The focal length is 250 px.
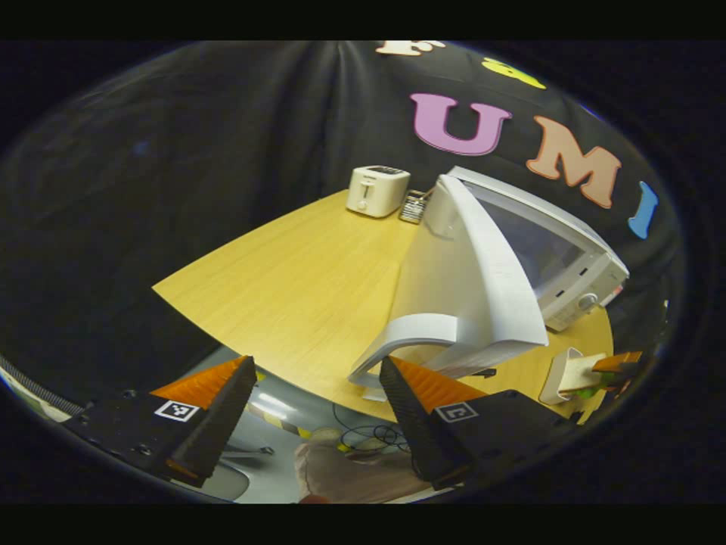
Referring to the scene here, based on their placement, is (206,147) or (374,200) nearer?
(206,147)

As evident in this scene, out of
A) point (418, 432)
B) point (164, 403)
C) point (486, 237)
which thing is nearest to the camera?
point (164, 403)

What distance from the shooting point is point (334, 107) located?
0.650 meters

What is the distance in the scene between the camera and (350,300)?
39.3 cm

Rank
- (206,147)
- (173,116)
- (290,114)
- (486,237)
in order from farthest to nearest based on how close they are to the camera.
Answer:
(290,114), (206,147), (173,116), (486,237)

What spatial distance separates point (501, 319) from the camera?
0.321ft

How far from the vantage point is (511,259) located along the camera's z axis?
5.51 inches

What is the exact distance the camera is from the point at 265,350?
0.279m

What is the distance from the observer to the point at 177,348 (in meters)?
0.590

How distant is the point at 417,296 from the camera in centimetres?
26.8

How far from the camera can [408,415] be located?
3.61 inches

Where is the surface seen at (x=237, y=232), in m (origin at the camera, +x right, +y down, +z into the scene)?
(-0.372, -0.141, 0.642)

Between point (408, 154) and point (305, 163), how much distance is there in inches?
13.99

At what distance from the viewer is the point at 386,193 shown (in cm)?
61.4

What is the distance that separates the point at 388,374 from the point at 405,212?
0.628 m

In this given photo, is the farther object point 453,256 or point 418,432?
point 453,256

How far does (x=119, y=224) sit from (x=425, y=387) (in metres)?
0.581

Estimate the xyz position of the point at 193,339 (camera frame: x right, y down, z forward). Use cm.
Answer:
(-57.2, 26.5, 64.9)

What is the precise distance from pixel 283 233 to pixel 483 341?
0.488 metres

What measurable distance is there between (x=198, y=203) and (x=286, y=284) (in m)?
0.356

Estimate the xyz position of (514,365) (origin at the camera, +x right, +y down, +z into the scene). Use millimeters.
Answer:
(280, 180, 340)

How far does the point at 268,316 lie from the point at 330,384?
0.470ft

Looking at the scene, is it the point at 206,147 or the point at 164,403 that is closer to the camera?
the point at 164,403
